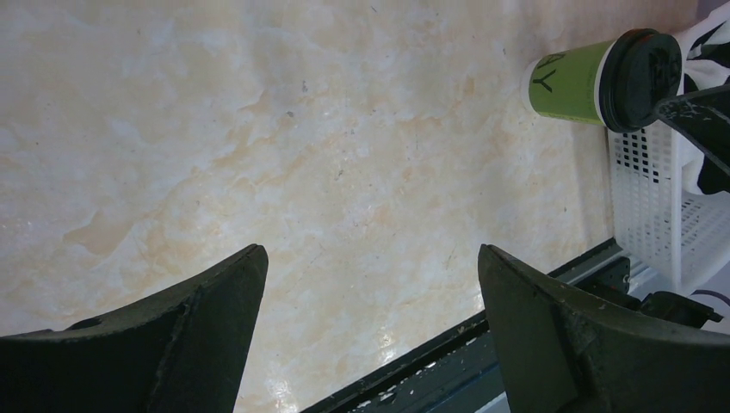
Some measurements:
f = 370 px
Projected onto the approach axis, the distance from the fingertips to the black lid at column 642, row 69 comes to 21.5 cm.
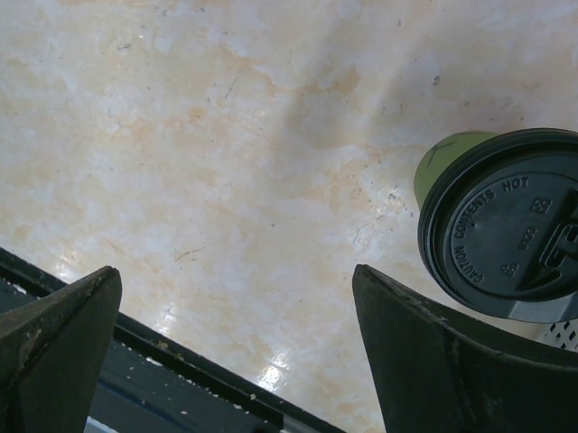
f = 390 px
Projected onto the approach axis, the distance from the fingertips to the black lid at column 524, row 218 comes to 2.6 cm.
